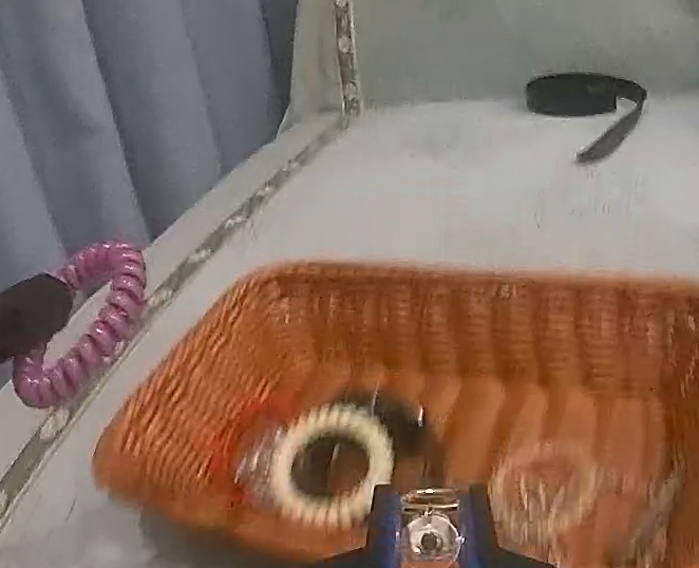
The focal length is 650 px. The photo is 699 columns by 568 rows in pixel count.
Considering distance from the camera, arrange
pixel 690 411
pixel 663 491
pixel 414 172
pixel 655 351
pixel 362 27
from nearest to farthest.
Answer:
1. pixel 663 491
2. pixel 690 411
3. pixel 655 351
4. pixel 414 172
5. pixel 362 27

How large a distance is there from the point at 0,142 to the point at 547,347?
58.5 centimetres

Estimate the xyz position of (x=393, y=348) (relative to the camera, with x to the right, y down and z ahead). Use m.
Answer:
(0.026, 0.038, 0.384)

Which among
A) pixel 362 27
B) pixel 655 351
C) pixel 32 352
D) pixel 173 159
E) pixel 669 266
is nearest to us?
pixel 32 352

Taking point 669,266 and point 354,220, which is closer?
point 669,266

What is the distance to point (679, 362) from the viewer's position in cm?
30.2

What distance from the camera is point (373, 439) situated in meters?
0.264

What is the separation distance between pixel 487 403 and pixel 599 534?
0.345 feet

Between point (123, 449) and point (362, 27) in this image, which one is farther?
point (362, 27)

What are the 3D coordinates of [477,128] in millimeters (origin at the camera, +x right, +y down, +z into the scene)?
(172, -217, 866)

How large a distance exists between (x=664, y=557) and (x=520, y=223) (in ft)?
1.228

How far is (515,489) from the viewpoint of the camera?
0.268m

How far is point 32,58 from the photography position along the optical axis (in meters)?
0.678

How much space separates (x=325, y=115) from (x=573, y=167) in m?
0.567

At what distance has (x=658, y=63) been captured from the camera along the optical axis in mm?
917

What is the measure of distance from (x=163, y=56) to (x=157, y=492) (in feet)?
2.371

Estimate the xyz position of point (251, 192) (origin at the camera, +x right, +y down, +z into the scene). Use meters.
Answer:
(-0.123, -0.115, 0.804)

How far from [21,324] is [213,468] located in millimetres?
187

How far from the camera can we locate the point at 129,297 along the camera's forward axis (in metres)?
0.176

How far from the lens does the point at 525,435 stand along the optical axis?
1.009 feet

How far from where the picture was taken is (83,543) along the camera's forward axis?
0.325 meters

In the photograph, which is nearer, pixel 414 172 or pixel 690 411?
pixel 690 411

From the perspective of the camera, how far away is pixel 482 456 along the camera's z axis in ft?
0.987
